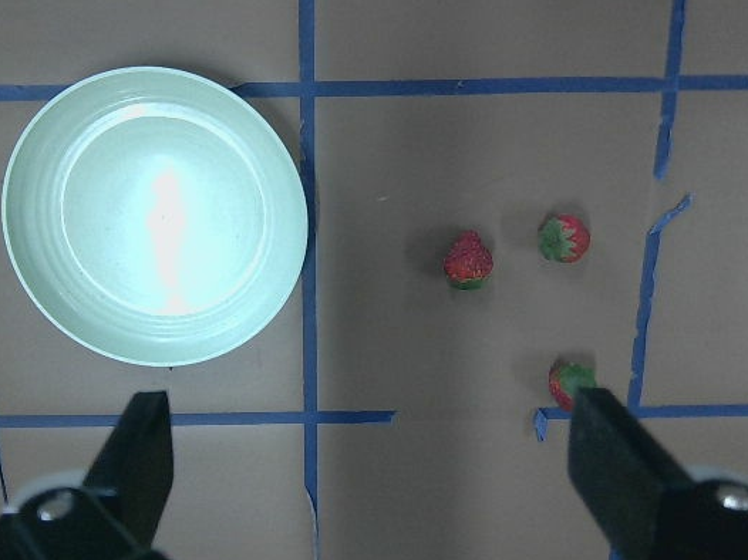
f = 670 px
Suppose the mint-green plate at column 154, row 211 and a cup placed at the exact middle of the image trade positions. Which way does the cup travel, right or left?
A) right
B) left
-> B) left
If the gripper moved right, as seen from its wrist camera, would that carry it toward the strawberry at column 467, row 265?
A) yes
B) no
-> A) yes
Would a gripper nudging the mint-green plate at column 154, row 211 straight to the image's vertical midline push it right or left?
A) left
B) right
-> B) right
